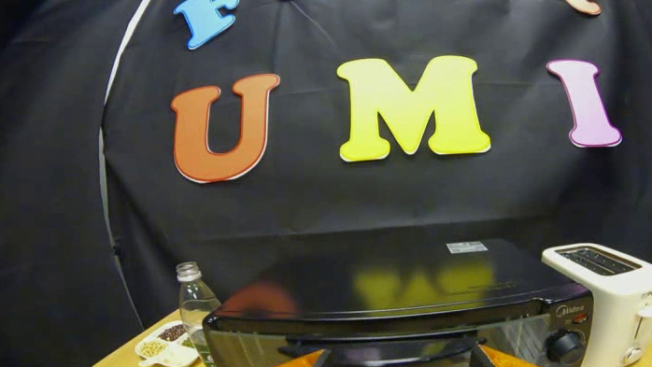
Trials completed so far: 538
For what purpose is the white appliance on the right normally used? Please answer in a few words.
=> Toasting slices of bread.
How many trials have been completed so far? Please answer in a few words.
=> 538 trials.
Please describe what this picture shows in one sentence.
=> The picture shows a black toaster oven on a table beside a white toaster, a clear bottle and a small white dish, in front of a black cloth decorated with colourful letters.
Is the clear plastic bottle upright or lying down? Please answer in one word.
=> Upright
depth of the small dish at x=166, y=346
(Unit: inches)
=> 16.6 inches
